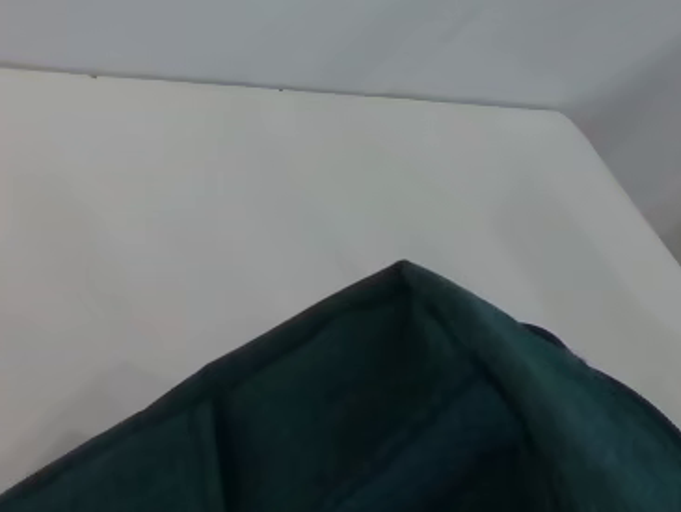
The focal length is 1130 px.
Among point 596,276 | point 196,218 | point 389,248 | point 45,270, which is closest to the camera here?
point 45,270

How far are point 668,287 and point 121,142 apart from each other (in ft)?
1.610

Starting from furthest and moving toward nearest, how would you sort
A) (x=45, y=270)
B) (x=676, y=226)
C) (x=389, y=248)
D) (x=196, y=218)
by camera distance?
1. (x=676, y=226)
2. (x=389, y=248)
3. (x=196, y=218)
4. (x=45, y=270)

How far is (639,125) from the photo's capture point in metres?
1.039

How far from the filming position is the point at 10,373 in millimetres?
379

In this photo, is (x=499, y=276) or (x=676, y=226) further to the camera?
(x=676, y=226)

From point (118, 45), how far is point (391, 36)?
179 millimetres

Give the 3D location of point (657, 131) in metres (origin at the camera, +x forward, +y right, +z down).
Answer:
(1.092, 0.307, -0.121)

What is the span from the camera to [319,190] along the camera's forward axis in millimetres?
584

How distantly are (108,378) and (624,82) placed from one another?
61.4 cm

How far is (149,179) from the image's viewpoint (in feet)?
1.615

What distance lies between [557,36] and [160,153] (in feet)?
1.102

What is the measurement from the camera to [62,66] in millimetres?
489

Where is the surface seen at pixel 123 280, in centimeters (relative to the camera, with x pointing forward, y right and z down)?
(44.2, -8.4, 0.9)

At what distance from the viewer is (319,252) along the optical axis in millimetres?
549

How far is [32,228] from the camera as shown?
425mm

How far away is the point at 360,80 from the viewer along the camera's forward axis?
2.158 ft

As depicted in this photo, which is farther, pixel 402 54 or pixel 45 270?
pixel 402 54

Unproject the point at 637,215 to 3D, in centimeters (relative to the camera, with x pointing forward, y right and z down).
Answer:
(88.8, 23.3, -3.2)

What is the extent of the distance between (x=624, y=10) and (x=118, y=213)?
430 mm

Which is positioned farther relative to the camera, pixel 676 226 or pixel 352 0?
pixel 676 226

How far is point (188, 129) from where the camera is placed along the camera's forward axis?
536 millimetres

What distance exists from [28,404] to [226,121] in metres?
0.223
